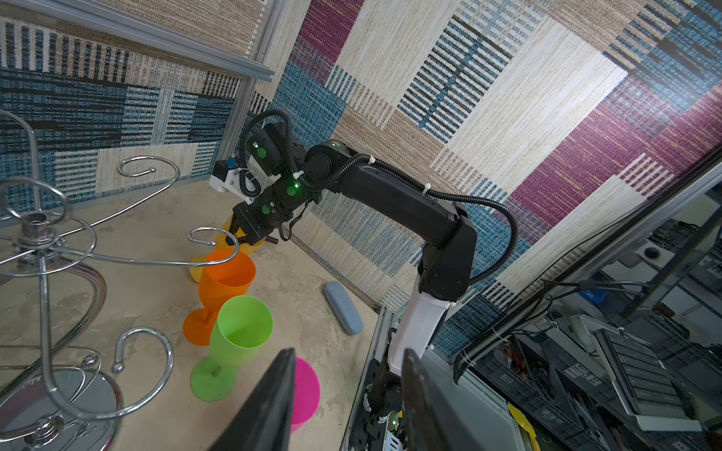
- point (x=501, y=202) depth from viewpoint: 658 millimetres
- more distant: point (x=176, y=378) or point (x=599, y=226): point (x=599, y=226)
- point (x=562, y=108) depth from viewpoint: 562 millimetres
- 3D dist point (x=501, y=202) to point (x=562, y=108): 226 millimetres
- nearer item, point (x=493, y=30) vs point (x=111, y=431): point (x=111, y=431)
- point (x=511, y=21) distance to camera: 542 millimetres
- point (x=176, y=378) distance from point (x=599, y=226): 947 millimetres
